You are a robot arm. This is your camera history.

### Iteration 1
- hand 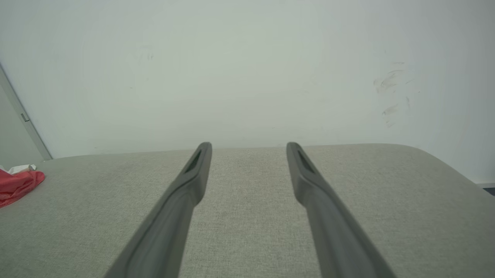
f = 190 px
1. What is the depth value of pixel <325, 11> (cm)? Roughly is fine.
50

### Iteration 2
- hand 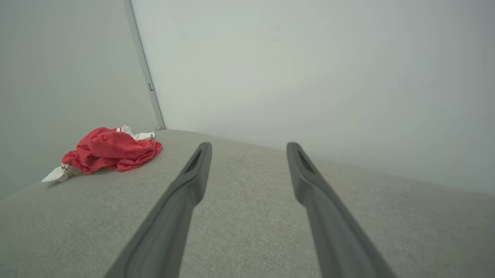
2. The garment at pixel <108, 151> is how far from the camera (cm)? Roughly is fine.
37
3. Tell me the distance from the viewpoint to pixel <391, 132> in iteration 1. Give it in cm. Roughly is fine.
62
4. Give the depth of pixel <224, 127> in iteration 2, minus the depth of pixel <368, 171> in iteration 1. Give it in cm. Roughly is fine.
45
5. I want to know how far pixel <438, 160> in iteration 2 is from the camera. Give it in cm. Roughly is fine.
44
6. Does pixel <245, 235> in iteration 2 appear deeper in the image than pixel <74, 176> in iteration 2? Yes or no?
no
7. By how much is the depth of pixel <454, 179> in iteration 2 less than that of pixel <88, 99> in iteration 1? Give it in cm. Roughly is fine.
27
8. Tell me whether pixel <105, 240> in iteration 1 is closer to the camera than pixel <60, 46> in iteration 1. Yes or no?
yes
